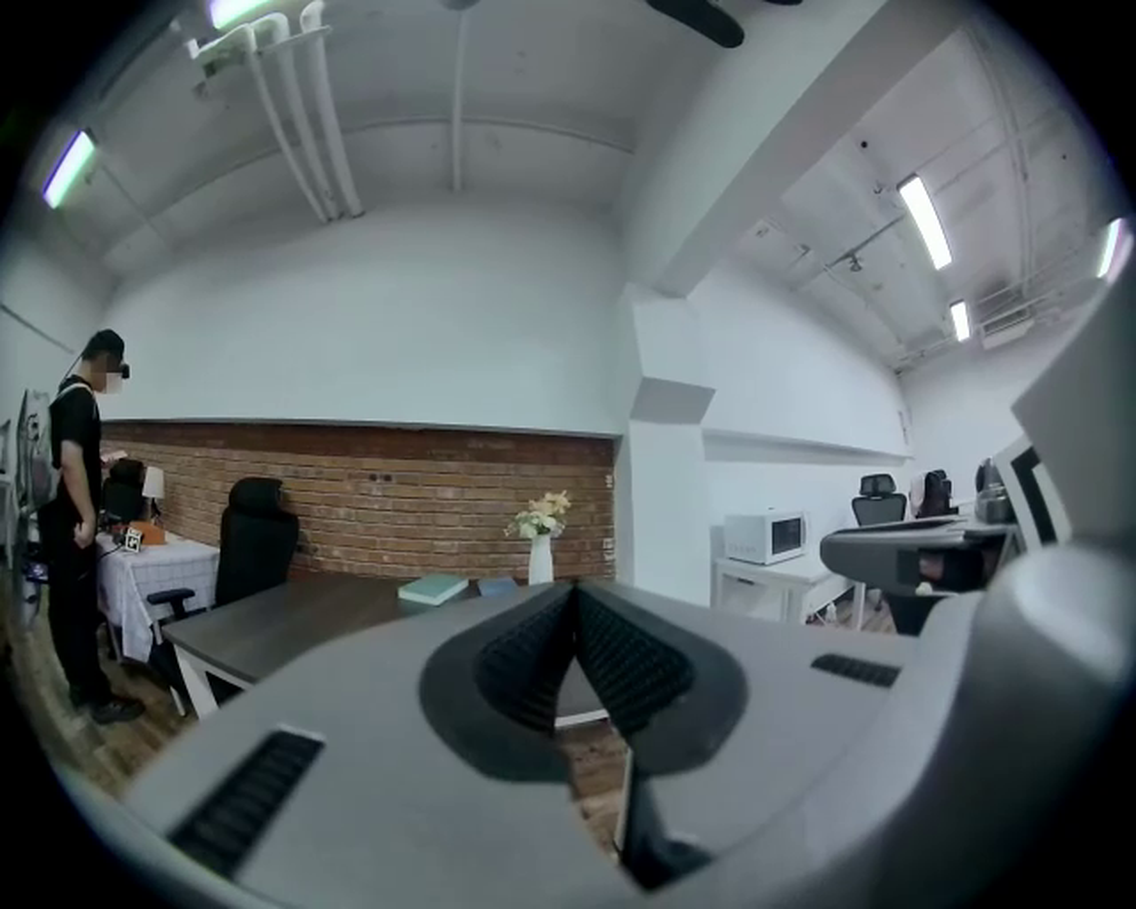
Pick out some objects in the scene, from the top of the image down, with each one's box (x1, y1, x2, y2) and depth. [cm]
- white microwave: [724, 511, 808, 565], 108.7 cm
- white flower vase: [529, 534, 554, 586], 94.7 cm
- teal book: [399, 575, 469, 605], 81.5 cm
- blue book: [477, 577, 518, 597], 99.8 cm

